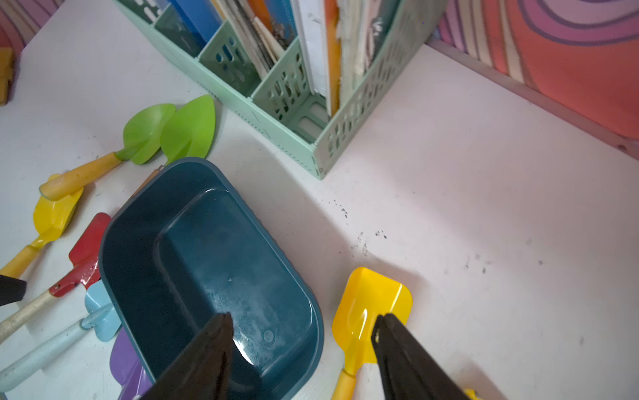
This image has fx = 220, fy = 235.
**Question:** If the purple shovel located at column 127, row 371 must end up exactly halfway across the photo, which way does it travel, right or left?
(A) left (B) right
**Answer:** (B) right

**Question:** Listing the purple shovel located at column 127, row 371 and the yellow shovel blade located at column 373, row 296 by position from left to right, someone accidentally reversed the order. Which ended up first, the yellow shovel blade located at column 373, row 296 or the purple shovel located at column 127, row 371?
(A) the purple shovel (B) the yellow shovel blade
**Answer:** (B) the yellow shovel blade

